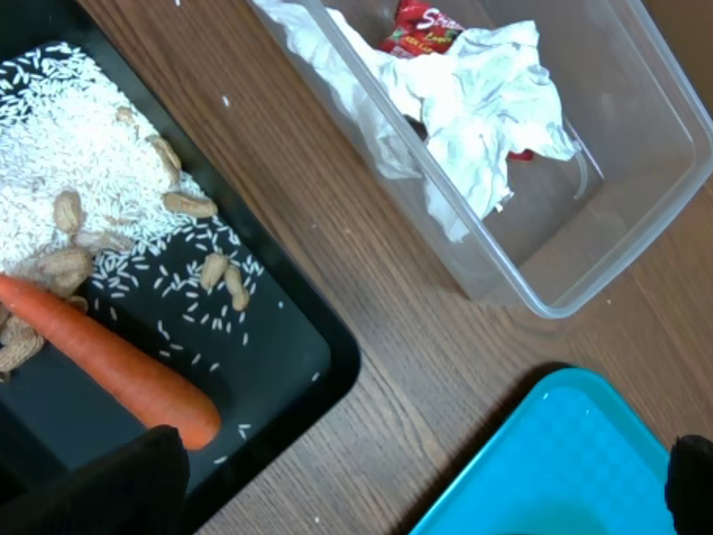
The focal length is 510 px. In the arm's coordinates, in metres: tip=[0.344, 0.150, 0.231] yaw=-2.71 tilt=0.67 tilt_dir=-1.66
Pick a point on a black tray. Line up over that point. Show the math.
Black tray: at (24, 429)
Going straight down, the gripper lands at: (284, 369)
Offset right in the image: about -0.133 m
Offset up in the image: about -0.030 m
Image right, in the arm's axes = (cos(yaw), sin(yaw)) = (cos(-2.71), sin(-2.71)) = (-0.908, -0.418)
Image up, in the arm's axes = (-sin(yaw), cos(yaw)) = (0.418, -0.908)
Move = offset right * image right + offset up * image up = -0.133 * (-0.908, -0.418) + (-0.030) * (0.418, -0.908) = (0.108, 0.083) m
Goal = tip + move = (0.344, 0.150) + (0.108, 0.083) = (0.452, 0.233) m
Length of the move = sqrt(0.108^2 + 0.083^2) = 0.136 m
Already lined up (within 0.02 m)? 0.136 >= 0.02, so no
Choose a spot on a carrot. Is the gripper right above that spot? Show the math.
Carrot: at (148, 389)
Going straight down, the gripper lands at: (284, 369)
Offset right in the image: about -0.072 m
Offset up in the image: about -0.008 m
Image right, in the arm's axes = (cos(yaw), sin(yaw)) = (cos(-2.71), sin(-2.71)) = (-0.908, -0.418)
Image up, in the arm's axes = (-sin(yaw), cos(yaw)) = (0.418, -0.908)
Move = offset right * image right + offset up * image up = -0.072 * (-0.908, -0.418) + (-0.008) * (0.418, -0.908) = (0.062, 0.037) m
Goal = tip + move = (0.344, 0.150) + (0.062, 0.037) = (0.406, 0.187) m
Length of the move = sqrt(0.062^2 + 0.037^2) = 0.072 m
Lined up (within 0.02 m)? 0.072 >= 0.02, so no
